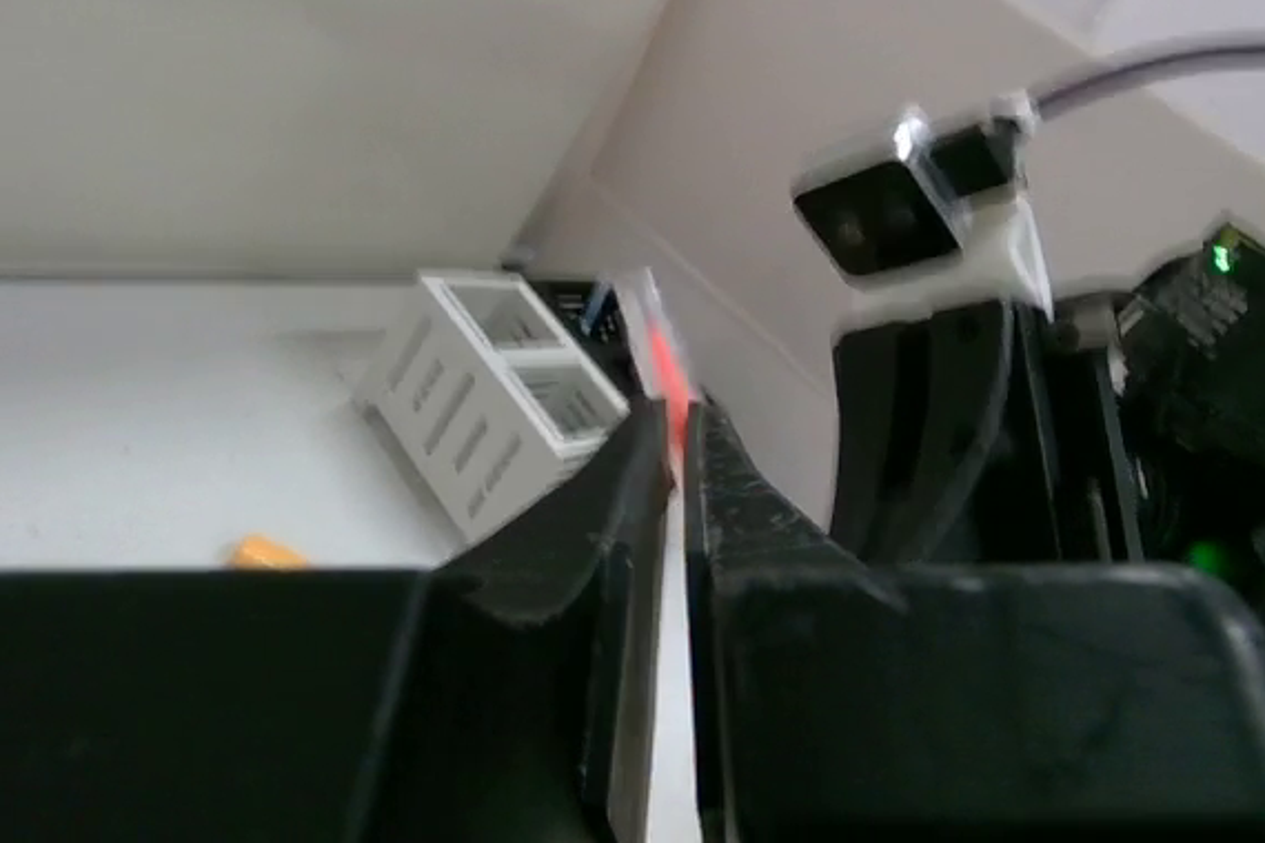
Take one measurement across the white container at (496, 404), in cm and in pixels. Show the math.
Actual size ≈ 15.0 cm
Edges: (405, 449), (558, 324)
Size in the image = sqrt((558 - 405)^2 + (449 - 324)^2) = 198 px
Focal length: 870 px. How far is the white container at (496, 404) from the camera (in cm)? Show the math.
Distance = focal length * actual size / size in the image = 870 * 15.0 / 198 = 65.9 cm
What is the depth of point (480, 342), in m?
0.62
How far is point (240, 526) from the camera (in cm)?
54.4
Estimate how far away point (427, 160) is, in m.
0.81
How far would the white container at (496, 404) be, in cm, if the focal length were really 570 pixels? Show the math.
Distance = focal length * actual size / size in the image = 570 * 15.0 / 198 = 43.2 cm
